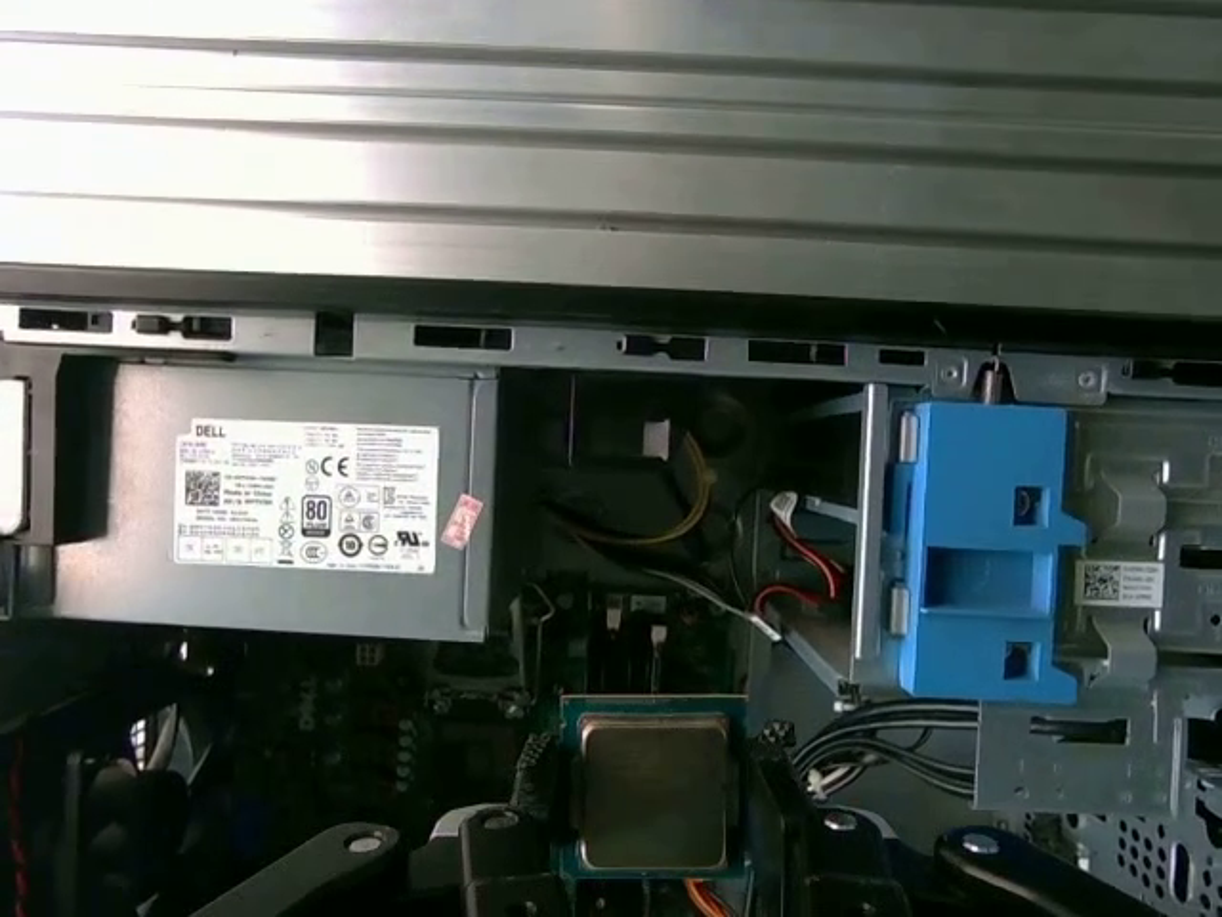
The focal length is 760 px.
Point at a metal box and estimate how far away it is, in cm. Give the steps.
Location: (128, 574)
Opposite edges: (265, 629), (280, 369)
Apparent size = √((280 - 265)² + (629 - 369)²) = 260 px
True size ≈ 7.6 cm
Distance from the camera = focal length · true size / apparent size = 760 · 7.6 / 260 = 22.2 cm
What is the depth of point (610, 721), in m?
0.150
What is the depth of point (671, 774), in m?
0.150
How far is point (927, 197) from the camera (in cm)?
37.2
